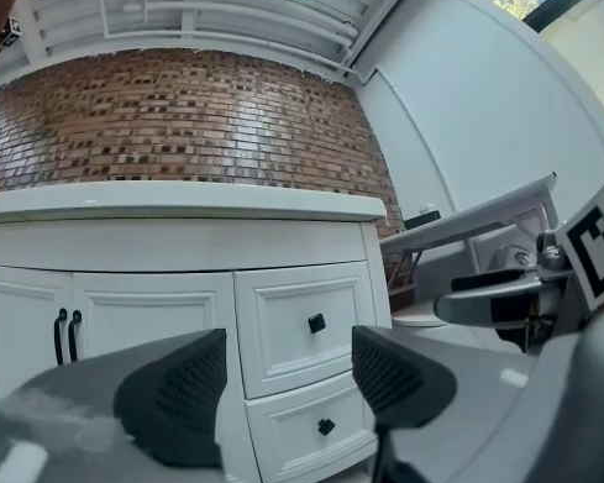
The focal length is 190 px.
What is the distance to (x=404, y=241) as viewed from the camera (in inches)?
23.25

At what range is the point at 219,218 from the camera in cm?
29.6

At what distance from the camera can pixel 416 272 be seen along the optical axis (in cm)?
111.0

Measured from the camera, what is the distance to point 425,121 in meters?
1.04

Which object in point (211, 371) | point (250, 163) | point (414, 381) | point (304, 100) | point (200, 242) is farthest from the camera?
point (304, 100)

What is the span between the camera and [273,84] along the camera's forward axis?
108.0 centimetres

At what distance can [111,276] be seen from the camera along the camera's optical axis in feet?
0.67

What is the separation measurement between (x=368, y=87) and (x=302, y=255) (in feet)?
6.23

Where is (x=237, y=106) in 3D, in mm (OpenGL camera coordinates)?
(-366, 795, -902)

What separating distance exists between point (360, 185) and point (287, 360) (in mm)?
1097

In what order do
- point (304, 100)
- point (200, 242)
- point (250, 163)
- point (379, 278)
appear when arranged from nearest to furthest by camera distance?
point (200, 242)
point (379, 278)
point (250, 163)
point (304, 100)

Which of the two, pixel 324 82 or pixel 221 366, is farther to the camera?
pixel 324 82

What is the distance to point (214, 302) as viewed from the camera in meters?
0.27

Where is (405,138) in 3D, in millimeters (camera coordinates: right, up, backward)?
(782, 745, -1190)

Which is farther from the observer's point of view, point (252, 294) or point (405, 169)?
point (405, 169)

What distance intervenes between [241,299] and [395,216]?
1.25m

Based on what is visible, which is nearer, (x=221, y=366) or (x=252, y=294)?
(x=221, y=366)

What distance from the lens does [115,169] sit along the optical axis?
55.6 cm

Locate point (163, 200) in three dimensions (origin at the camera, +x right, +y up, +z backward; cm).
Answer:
(-20.6, 6.0, -23.1)

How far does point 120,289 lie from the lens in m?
0.21

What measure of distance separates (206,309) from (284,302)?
0.13 m

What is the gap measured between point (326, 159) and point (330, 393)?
1108mm

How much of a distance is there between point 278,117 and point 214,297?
112.5cm
